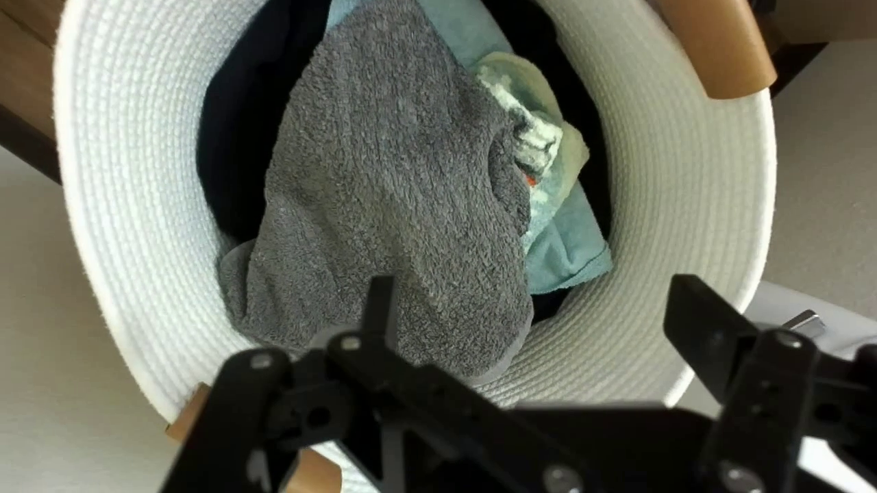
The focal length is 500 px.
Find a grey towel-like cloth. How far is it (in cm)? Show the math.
Location: (397, 196)
Opposite edges: (275, 145), (520, 245)
Size in the image = √((520 - 275)² + (245 - 145)²) = 265 px
Physical size ≈ 17.6 cm
Depth = focal length × physical size / size in the image = 500 × 17.6 / 265 = 33.2 cm
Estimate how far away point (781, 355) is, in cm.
11.1
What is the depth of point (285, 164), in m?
0.334
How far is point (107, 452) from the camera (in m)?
0.591
